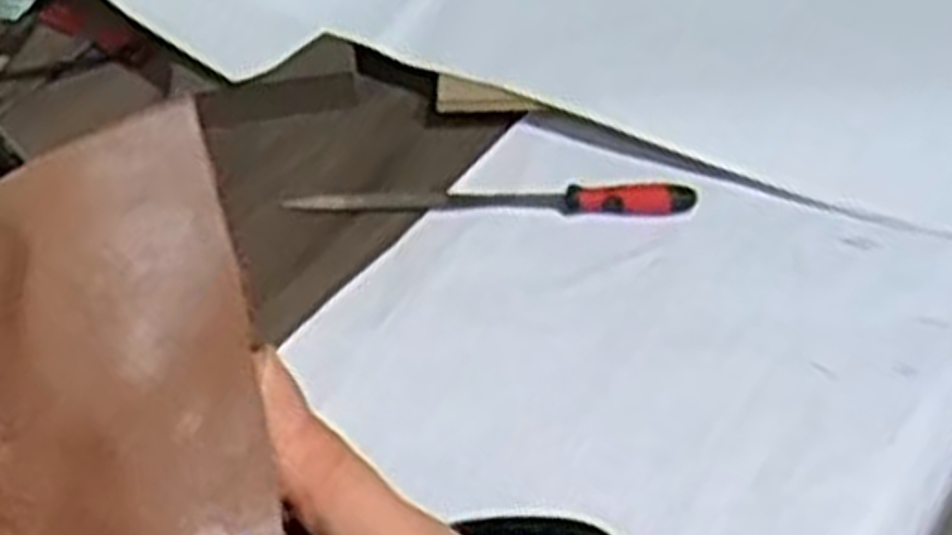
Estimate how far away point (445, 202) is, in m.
0.687
